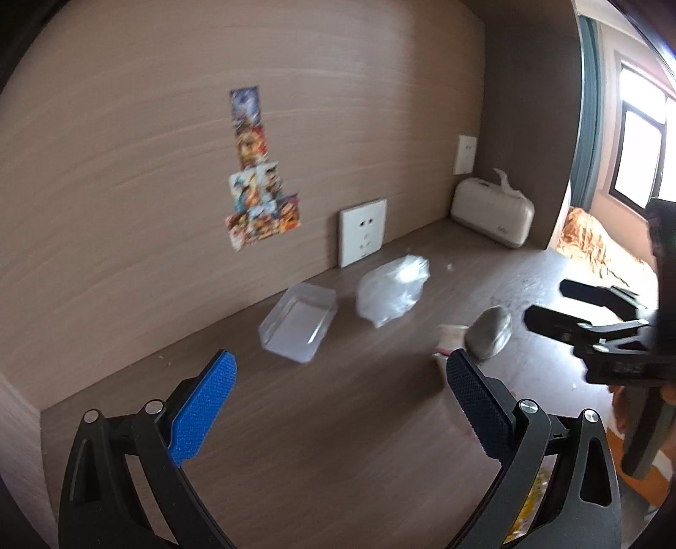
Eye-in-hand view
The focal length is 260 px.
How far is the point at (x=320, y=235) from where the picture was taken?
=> I'd say 32.8 cm.
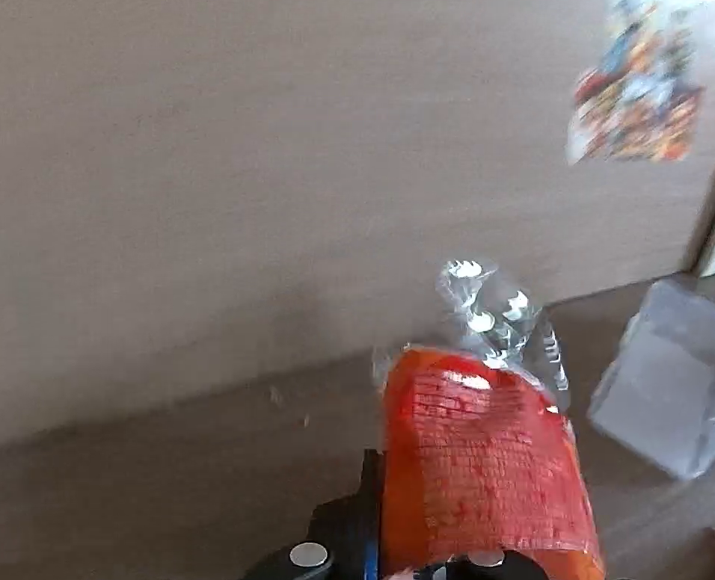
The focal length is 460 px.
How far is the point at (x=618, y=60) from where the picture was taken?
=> I'd say 14.4 cm.
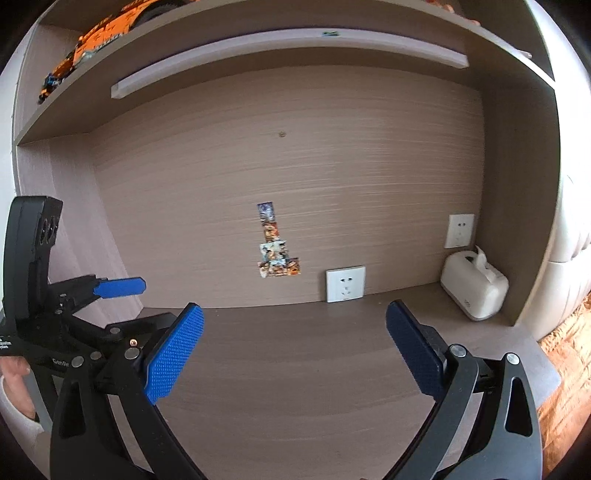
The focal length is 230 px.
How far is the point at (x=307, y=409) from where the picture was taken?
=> I'd say 27.5 cm.
